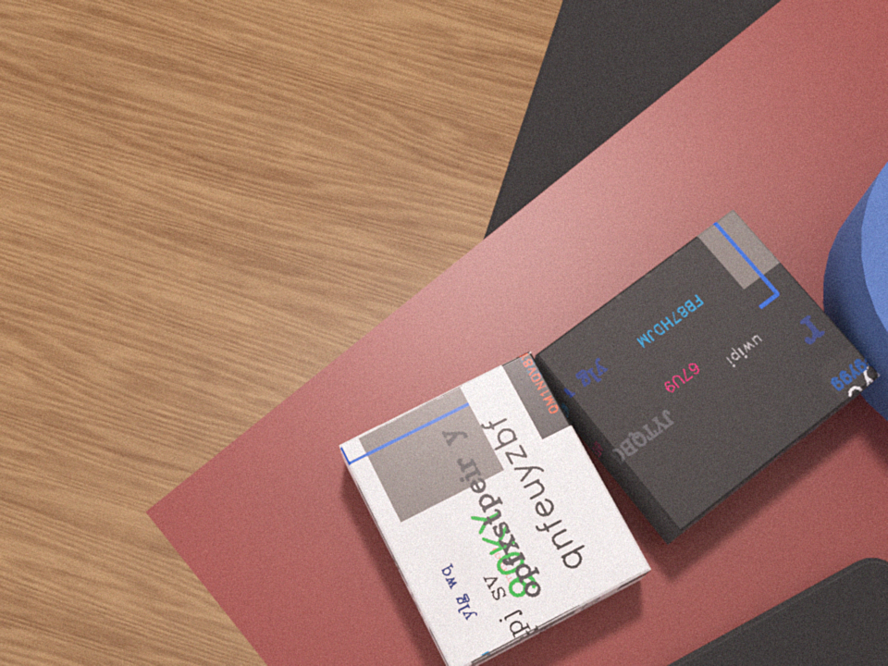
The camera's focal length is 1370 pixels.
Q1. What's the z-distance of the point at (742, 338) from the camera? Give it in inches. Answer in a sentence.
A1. The range from the camera to the point at (742, 338) is 18.1 in.

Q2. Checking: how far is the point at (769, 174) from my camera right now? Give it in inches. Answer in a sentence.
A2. From the viewpoint of this photo, the point at (769, 174) is 19.9 in away.

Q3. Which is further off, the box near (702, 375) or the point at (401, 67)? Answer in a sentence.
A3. Of the box near (702, 375) and the point at (401, 67), the camera is farther from the point at (401, 67).

